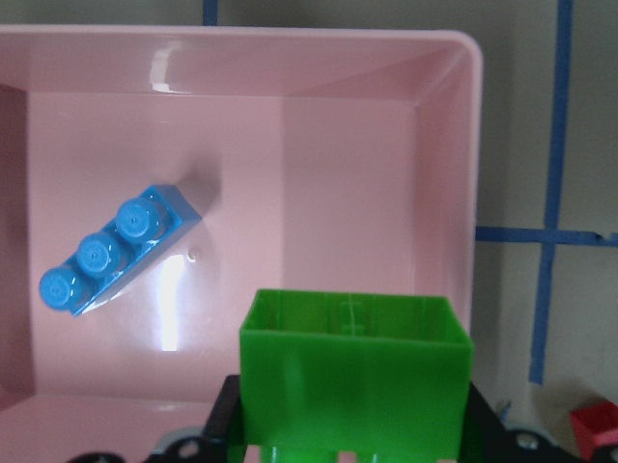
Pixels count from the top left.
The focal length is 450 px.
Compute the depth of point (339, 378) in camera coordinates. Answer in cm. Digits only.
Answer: 11.5
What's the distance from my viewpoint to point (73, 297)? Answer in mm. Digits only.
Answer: 262
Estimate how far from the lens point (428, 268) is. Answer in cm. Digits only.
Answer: 27.9
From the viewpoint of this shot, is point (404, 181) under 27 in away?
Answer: yep
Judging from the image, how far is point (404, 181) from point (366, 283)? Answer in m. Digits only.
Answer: 0.075
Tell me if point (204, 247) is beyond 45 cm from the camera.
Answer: nope
